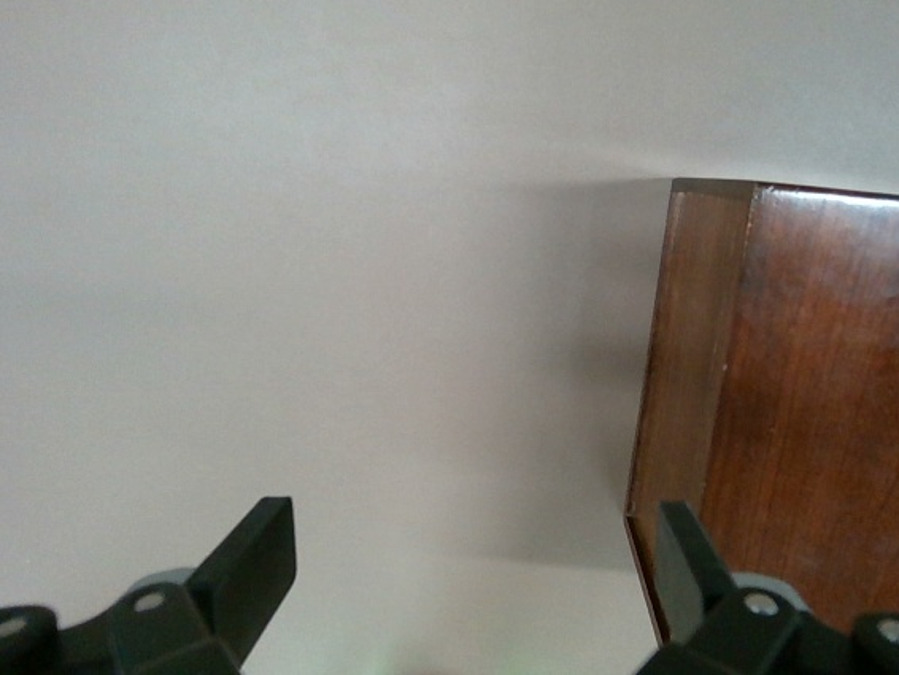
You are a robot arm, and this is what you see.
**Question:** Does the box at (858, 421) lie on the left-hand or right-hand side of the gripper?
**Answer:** Right.

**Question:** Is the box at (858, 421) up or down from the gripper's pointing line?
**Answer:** Down.

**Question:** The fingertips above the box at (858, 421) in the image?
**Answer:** No.

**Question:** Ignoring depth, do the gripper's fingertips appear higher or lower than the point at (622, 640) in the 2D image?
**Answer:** Higher.

